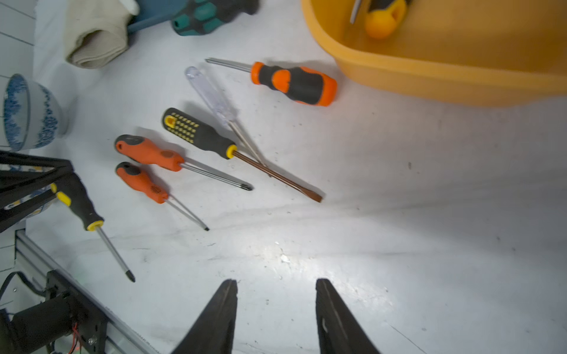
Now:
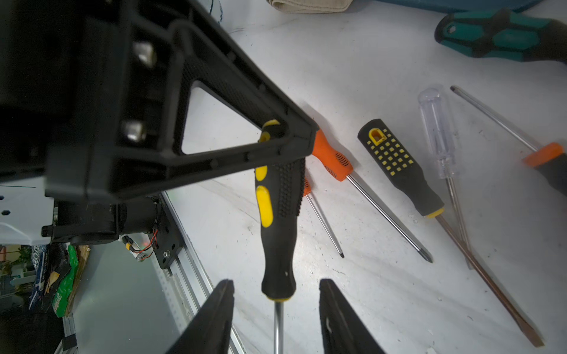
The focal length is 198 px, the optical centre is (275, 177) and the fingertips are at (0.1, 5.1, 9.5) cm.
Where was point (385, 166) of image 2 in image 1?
[186, 139]
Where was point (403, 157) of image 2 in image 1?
[191, 125]
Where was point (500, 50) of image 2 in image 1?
[206, 22]
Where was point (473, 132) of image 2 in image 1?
[231, 82]
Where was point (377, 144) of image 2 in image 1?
[173, 126]
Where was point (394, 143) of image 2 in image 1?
[182, 119]
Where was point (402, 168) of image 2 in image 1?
[194, 133]
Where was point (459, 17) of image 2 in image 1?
[175, 14]
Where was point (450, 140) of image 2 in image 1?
[219, 96]
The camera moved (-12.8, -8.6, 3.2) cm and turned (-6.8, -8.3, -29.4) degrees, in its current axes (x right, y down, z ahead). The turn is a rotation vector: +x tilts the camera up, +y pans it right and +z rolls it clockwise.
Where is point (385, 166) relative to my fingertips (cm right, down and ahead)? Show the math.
In image 1: (186, 139)
Lens distortion: small
With the camera's turn undone = (186, 139) rotated by (6.8, 8.3, 29.4) degrees = (250, 85)
Disparity in x = 250 - 385 = -135 px
Pixels from centre = 250 - 275 = -25 px
Depth = (focal length * move right - pixels from centre * move ahead) / disparity = (198 * (-12.8) - (-25) * 3.2) / (-135) = (-2534.4 - (-80)) / (-135) = -2454.4 / (-135) = 18.2 cm
Right of the camera = (x - centre x) * depth / focal length = (385 - 275) * 18.2 / 198 = 10.1 cm
Down from the camera = (y - centre y) * depth / focal length = (166 - 177) * 18.2 / 198 = -1.0 cm
From the fingertips = (right, down, depth) - fingertips = (10.1, -1.0, 18.2) - (0.1, 5.1, 9.5) = (10.0, -6.1, 8.7) cm
Between the fingers? no
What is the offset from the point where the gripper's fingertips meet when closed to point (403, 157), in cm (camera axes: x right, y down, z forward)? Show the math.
In image 1: (191, 125)
Lens distortion: small
With the camera's turn undone = (191, 125) rotated by (6.8, 8.3, 29.4) degrees = (261, 74)
Disparity in x = 261 - 403 = -142 px
Pixels from centre = 261 - 275 = -14 px
Depth = (focal length * move right - pixels from centre * move ahead) / disparity = (198 * (-12.8) - (-14) * 3.2) / (-142) = (-2534.4 - (-44.8)) / (-142) = -2489.6 / (-142) = 17.5 cm
Right of the camera: about 11.4 cm
Down from the camera: about -1.6 cm
From the fingertips = (right, down, depth) - fingertips = (11.4, -1.6, 17.5) - (0.1, 5.1, 9.5) = (11.3, -6.7, 8.0) cm
Between the fingers? no
